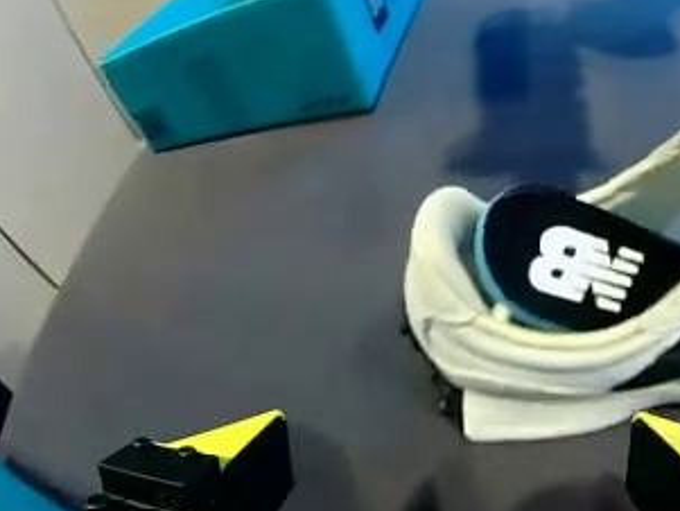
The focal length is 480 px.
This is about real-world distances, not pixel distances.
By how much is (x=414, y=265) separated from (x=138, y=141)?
225.4 centimetres

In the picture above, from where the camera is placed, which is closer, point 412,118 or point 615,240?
point 615,240

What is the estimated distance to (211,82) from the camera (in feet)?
1.500

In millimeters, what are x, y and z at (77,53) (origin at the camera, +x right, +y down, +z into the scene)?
(-1192, -823, 1715)

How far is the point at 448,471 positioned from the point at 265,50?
0.374 meters

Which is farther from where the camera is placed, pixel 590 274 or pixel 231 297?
pixel 231 297

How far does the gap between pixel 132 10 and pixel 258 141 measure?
6.313 ft

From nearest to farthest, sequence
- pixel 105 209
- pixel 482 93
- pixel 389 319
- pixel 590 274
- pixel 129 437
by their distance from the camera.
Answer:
pixel 590 274 → pixel 389 319 → pixel 129 437 → pixel 482 93 → pixel 105 209

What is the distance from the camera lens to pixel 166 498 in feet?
0.218

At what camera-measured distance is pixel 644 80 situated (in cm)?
33.4

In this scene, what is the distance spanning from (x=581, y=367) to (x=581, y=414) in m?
0.055

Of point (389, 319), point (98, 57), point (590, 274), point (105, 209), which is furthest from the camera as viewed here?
point (98, 57)

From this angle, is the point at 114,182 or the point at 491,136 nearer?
the point at 491,136

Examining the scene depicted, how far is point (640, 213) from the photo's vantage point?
17.8 cm

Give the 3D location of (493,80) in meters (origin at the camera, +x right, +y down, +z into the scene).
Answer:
(0.137, -0.163, 0.405)

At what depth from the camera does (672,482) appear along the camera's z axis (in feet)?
0.214

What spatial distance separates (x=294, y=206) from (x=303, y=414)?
17.8 centimetres

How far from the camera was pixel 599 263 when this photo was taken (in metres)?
0.165

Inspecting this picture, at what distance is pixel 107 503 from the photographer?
0.065m

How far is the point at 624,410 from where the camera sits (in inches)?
7.19

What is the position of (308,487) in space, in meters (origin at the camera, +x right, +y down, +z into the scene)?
(-0.023, 0.125, 0.240)

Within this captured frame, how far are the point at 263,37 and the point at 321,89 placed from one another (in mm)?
76

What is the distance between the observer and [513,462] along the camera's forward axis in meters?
0.206
